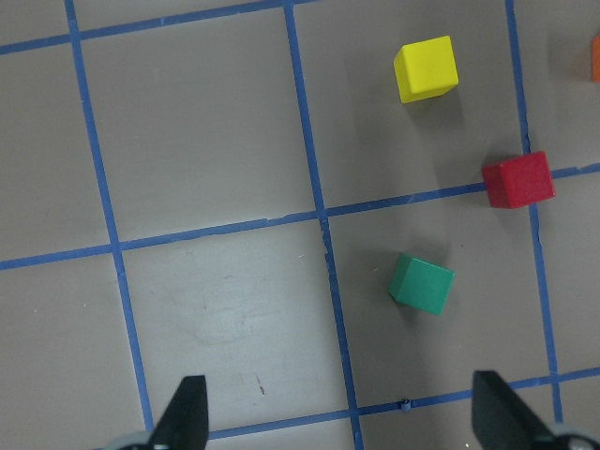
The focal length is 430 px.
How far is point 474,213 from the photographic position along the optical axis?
1.629 feet

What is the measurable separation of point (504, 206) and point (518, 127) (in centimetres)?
10.0

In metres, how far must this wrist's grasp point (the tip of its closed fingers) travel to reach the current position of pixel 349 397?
0.38

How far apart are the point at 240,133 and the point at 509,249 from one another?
33.4cm

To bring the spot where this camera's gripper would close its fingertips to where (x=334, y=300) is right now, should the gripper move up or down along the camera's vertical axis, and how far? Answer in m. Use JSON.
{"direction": "down", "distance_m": 0.028}

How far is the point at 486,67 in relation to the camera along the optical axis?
19.10 inches

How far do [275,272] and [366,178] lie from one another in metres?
0.15

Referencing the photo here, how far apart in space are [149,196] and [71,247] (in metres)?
0.11

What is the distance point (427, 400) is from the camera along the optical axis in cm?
51.0

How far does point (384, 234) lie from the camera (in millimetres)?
497

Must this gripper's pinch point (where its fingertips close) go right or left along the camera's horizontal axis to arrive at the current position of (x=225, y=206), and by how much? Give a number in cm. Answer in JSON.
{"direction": "left", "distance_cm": 10.0}

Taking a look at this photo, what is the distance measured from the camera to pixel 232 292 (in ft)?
1.64

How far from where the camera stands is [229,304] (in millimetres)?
501

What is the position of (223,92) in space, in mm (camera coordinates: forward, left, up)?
(484, 88, 150)

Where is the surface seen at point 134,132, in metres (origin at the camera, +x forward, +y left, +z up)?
(0.486, 0.188, 0.105)

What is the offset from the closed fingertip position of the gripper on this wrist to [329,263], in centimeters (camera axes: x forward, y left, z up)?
(33.8, -1.9, 1.5)

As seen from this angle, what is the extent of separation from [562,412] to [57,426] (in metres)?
0.60

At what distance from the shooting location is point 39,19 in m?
0.48

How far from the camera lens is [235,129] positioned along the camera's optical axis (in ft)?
1.60

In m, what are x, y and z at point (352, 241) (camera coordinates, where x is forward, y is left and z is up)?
(0.497, -0.057, -0.017)

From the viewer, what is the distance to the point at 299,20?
18.88 inches

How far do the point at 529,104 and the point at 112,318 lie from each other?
20.96 inches
